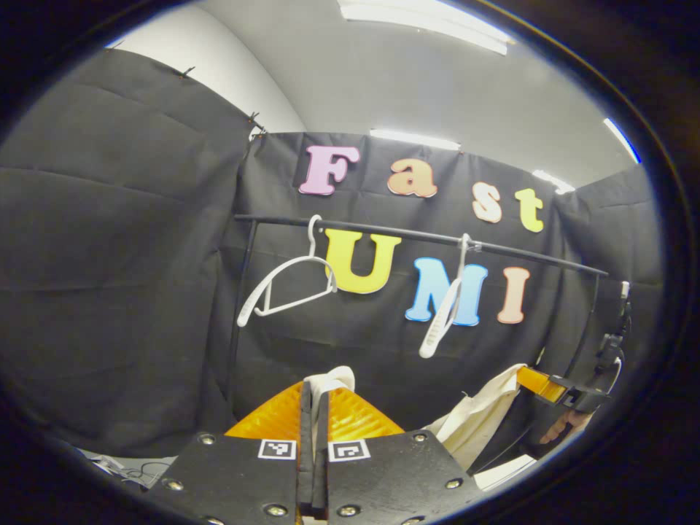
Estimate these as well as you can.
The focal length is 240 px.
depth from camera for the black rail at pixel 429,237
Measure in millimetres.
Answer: about 449 millimetres
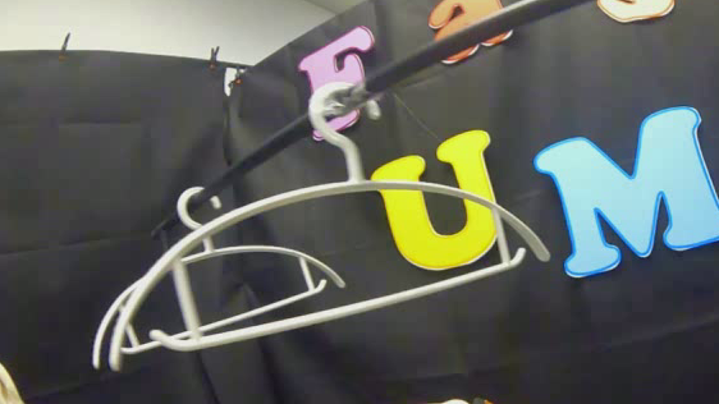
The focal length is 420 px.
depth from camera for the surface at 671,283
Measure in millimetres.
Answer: about 581 millimetres
